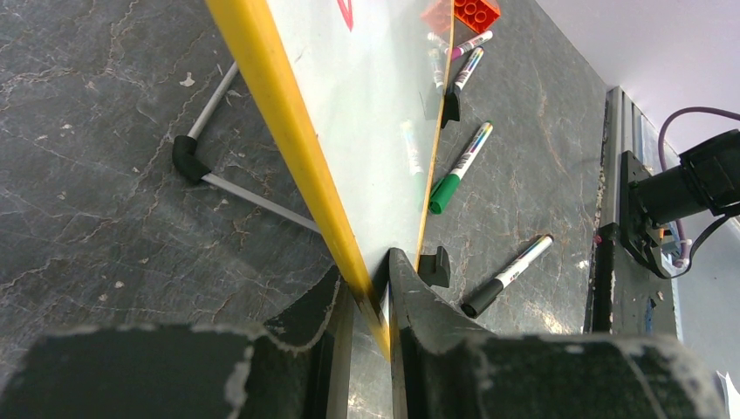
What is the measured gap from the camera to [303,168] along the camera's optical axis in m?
0.07

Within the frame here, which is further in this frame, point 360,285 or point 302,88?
point 360,285

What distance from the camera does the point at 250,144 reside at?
8.61 inches

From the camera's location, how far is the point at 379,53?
0.356 feet

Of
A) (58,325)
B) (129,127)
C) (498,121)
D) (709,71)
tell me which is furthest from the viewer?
(709,71)

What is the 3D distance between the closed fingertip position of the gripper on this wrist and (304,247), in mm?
74

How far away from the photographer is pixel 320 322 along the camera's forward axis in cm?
7.9

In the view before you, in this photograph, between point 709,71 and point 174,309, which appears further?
point 709,71

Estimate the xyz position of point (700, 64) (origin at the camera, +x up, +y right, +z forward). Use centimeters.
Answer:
(24.6, 54.0, 62.4)

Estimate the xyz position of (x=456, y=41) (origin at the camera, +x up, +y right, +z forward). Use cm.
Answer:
(18.6, 8.8, 41.2)

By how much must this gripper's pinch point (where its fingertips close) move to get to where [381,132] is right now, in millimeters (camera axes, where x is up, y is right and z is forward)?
(43, 4, -31)

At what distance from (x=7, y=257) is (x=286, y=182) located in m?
0.12

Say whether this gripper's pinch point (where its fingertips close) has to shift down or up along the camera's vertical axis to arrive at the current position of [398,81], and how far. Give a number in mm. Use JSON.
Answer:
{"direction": "up", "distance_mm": 65}

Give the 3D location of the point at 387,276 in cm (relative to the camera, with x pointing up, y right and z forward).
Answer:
(-2.4, 0.4, 13.9)

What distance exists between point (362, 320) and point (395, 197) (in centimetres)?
9.6

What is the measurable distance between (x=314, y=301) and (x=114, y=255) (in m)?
0.12

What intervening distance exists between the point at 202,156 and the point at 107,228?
0.188 ft

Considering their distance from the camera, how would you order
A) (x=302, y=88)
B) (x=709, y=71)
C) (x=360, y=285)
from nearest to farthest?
(x=302, y=88) < (x=360, y=285) < (x=709, y=71)

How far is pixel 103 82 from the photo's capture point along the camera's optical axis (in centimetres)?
18.7

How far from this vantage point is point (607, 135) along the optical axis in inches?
22.57

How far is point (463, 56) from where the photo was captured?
1.320 feet

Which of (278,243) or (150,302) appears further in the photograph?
(278,243)

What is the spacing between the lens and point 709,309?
1.668ft

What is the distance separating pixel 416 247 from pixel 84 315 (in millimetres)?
158

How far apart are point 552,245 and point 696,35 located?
0.53 meters

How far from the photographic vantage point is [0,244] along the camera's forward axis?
143 mm

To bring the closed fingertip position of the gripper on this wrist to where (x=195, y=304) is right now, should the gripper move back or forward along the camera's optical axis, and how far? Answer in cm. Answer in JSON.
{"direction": "forward", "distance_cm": 2.2}
